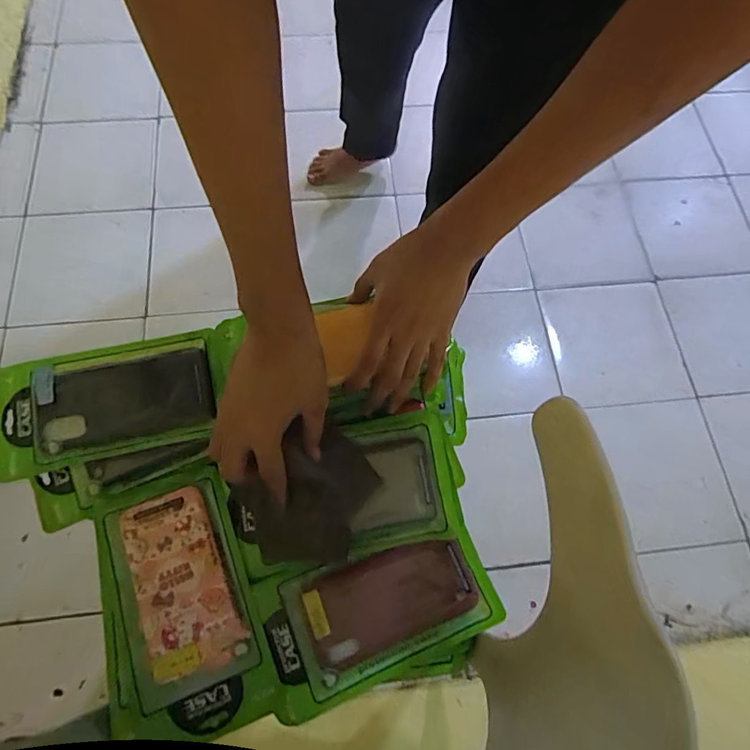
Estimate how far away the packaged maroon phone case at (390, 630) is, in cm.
41.4
